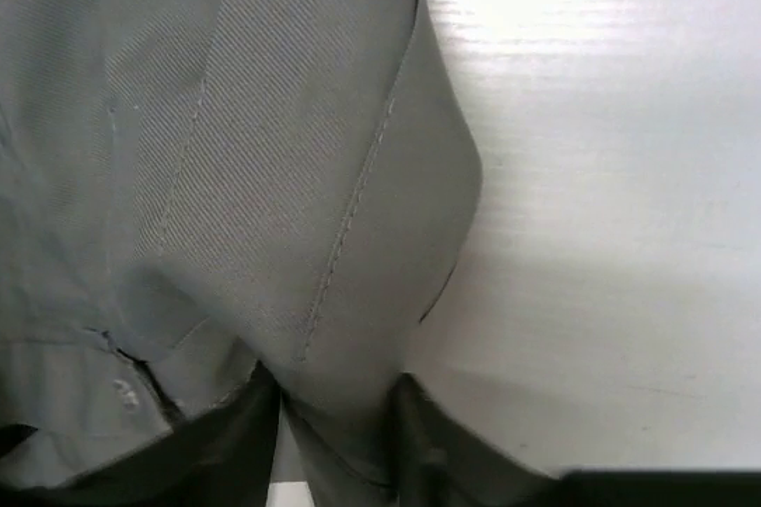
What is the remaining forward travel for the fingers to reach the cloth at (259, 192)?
1.5 cm
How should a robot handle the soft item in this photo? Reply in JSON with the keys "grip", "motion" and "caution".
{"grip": "pinch a fold firmly between the fingers", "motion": "lift slowly and let the rest hang freely", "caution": "avoid snagging or pulling hard on the seams"}
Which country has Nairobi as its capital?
Kenya
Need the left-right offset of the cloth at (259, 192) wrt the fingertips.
1.5 cm to the left
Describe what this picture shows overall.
A piece of grey fabric with visible stitched seams fills the left and middle of the view, beside a pale, slightly shiny surface. Dark gripper fingers reach in from the bottom edge and appear to be pinching the fabric.
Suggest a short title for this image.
Gripper pinching grey stitched fabric
